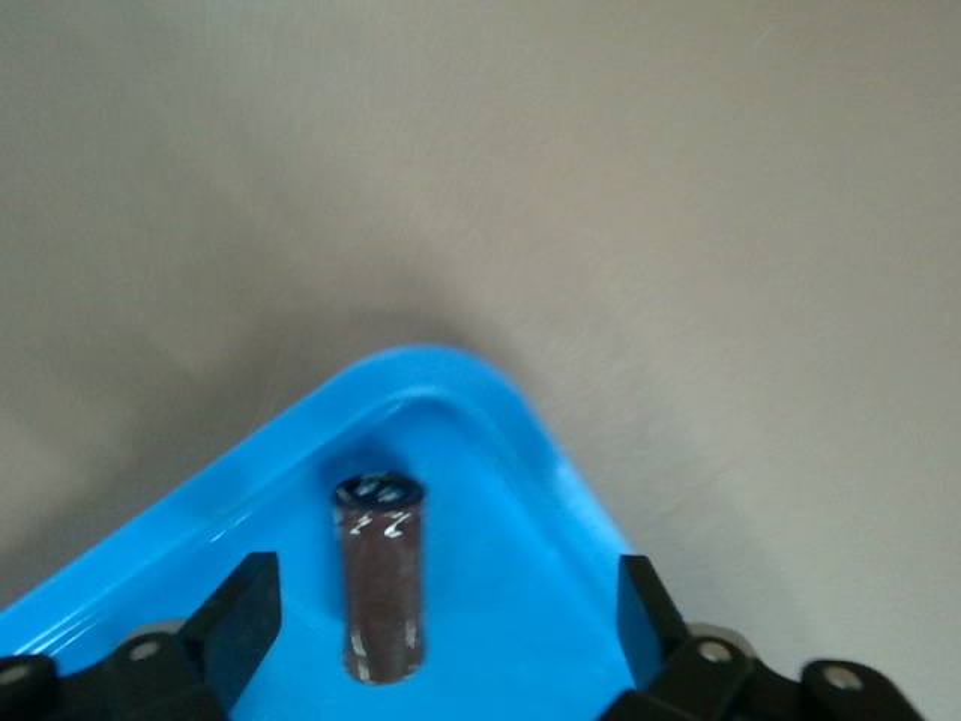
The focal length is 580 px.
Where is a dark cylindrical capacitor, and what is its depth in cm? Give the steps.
Pixel: (379, 506)
Edge pixels: (378, 473), (380, 684)
Size in pixels = √((380 - 378)² + (684 - 473)²) = 211 px
Actual size ≈ 6.3 cm
Distance from the camera = focal length × actual size / size in pixels = 580 × 6.3 / 211 = 17.3 cm
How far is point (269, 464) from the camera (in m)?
0.15
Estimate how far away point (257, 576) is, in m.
0.14
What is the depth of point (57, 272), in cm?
16.8
